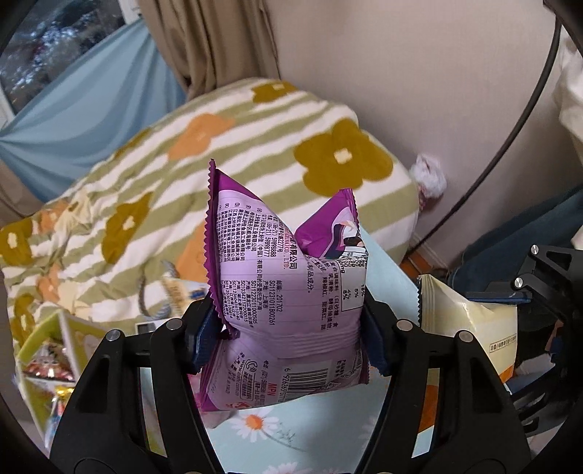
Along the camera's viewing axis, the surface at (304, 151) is 64.5 cm out.
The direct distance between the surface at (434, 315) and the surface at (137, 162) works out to 98.8 cm.
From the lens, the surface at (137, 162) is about 72.9 cm away.
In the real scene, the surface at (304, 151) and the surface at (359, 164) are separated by 16.5 cm, point to point.
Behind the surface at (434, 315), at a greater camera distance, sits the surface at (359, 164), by 49.1 cm.
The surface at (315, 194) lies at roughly 56.9 cm from the camera.
